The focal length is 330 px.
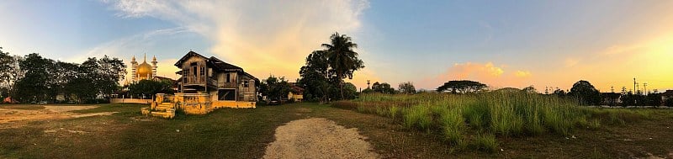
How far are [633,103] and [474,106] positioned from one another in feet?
138

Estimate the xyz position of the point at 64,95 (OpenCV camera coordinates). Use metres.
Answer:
(-41.39, 2.43, 50.72)

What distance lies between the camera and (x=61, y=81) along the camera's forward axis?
49.9m

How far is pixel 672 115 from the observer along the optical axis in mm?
16859

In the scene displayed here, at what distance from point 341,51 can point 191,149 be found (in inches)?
1420

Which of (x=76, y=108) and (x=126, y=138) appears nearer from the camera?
(x=126, y=138)

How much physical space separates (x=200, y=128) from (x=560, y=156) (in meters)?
11.7

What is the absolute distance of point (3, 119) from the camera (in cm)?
1513

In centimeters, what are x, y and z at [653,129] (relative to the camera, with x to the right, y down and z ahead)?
(1072, 168, 1129)

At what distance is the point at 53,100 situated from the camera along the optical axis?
50312 millimetres

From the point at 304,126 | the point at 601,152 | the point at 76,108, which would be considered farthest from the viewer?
the point at 76,108

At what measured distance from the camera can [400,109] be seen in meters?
17.6

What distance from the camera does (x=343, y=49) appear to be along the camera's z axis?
44250 mm

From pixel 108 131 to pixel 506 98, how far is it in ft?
47.3

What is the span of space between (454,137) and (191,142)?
7.60 metres

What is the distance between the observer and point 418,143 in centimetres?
948

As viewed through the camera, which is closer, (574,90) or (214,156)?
(214,156)

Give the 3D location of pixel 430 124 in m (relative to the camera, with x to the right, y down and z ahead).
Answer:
(3.29, 1.56, 11.70)

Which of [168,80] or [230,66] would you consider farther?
[168,80]

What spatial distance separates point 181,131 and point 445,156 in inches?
365

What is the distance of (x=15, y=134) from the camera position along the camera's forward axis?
10258 millimetres

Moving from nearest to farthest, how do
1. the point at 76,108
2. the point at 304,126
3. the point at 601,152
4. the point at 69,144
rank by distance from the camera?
1. the point at 601,152
2. the point at 69,144
3. the point at 304,126
4. the point at 76,108

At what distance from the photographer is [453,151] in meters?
8.30
